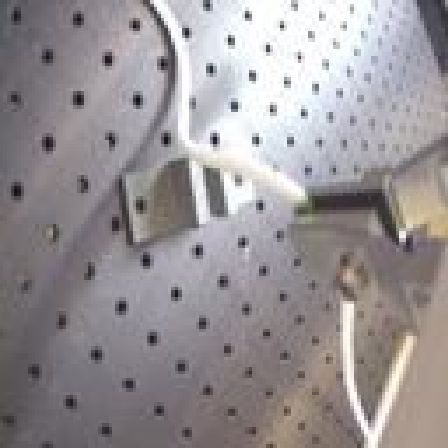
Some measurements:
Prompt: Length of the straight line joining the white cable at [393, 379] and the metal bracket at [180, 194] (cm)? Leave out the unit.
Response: 31

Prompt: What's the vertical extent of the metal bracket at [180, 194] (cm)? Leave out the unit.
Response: 3

